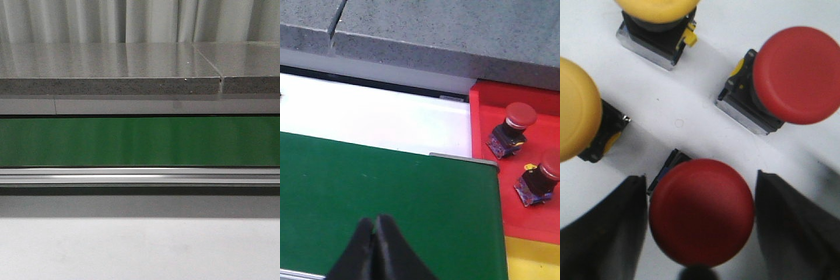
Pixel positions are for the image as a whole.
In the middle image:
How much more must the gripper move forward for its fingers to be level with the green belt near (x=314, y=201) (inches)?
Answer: about 7.4 in
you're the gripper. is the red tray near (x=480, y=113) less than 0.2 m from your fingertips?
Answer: no
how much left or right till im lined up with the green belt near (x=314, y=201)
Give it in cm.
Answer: left by 6.1 cm
